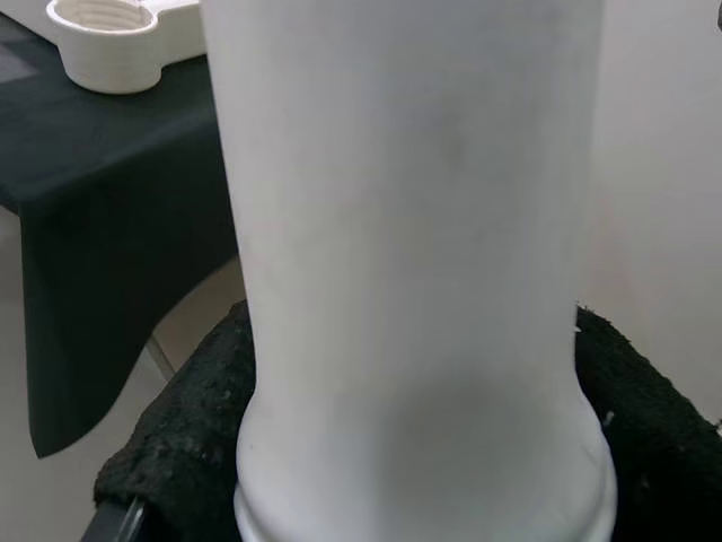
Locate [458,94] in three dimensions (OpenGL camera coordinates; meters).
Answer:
(0.012, 0.022, -0.055)

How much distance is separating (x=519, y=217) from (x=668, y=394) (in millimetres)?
31

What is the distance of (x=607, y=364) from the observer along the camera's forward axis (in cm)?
6.6

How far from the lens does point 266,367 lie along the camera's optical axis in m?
0.062

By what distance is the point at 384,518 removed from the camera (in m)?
0.057

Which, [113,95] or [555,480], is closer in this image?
[555,480]

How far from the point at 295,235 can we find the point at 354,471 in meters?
0.031

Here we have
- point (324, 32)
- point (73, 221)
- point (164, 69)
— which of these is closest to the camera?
point (324, 32)

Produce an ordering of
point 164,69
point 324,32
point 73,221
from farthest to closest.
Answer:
point 164,69 > point 73,221 > point 324,32

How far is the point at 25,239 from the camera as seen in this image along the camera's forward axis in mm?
195

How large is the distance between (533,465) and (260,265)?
0.044 m

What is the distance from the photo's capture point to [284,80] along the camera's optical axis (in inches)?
2.25

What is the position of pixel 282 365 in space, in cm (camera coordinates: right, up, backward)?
(-1.0, -1.1, -6.0)

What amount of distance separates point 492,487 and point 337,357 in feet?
0.083

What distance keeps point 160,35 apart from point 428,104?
29.1 centimetres

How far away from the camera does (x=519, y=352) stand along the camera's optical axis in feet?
0.190

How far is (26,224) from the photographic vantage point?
0.633 feet

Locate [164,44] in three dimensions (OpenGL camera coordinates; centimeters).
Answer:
(-12.3, 14.8, -28.5)

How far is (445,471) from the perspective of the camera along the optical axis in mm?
57

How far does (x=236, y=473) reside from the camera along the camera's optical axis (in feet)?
0.200

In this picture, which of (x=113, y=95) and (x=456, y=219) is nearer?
(x=456, y=219)

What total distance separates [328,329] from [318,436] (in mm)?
14

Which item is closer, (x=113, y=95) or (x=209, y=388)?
(x=209, y=388)
